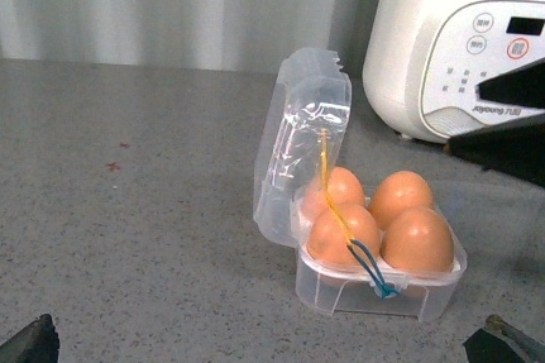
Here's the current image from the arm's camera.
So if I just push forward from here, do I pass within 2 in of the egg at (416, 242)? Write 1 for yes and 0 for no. 0
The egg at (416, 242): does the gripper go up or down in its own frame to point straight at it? down
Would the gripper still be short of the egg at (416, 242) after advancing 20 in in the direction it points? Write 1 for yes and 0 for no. 0
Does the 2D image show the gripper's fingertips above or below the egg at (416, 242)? below
